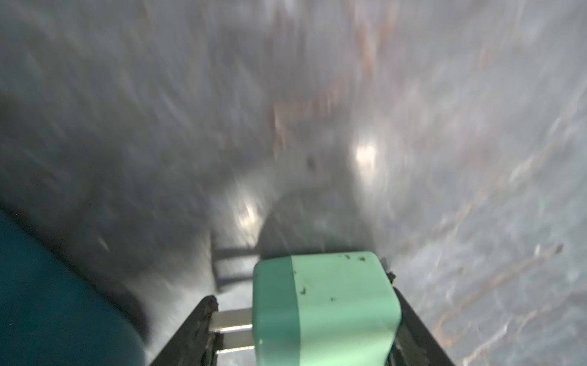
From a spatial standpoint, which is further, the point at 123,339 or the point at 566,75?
the point at 123,339

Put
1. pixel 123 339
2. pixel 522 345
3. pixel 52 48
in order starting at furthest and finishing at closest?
pixel 522 345 > pixel 123 339 > pixel 52 48

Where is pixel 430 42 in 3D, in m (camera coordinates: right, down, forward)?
(0.037, -0.036, 0.066)

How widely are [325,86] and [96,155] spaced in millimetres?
71

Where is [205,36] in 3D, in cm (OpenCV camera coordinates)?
(-2.2, -3.5, 6.3)

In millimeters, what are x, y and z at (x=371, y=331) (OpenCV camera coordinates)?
(25, 44, 79)

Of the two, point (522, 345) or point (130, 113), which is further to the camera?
point (522, 345)

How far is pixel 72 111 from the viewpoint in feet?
0.23

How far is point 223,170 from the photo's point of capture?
80mm

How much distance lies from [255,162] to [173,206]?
32mm

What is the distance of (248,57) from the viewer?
0.07 metres

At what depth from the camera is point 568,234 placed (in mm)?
101

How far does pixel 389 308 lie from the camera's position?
81 millimetres

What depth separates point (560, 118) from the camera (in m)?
0.08

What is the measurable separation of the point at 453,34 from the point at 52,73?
0.11 meters

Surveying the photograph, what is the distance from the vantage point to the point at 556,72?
7.1 cm

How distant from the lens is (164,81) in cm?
6.7

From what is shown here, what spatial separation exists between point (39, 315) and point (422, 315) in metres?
0.15

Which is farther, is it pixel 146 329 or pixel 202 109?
pixel 146 329

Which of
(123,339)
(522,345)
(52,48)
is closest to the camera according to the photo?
(52,48)

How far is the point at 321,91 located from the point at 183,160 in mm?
46

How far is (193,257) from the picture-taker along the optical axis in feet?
0.32

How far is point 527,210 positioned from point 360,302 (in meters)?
0.07
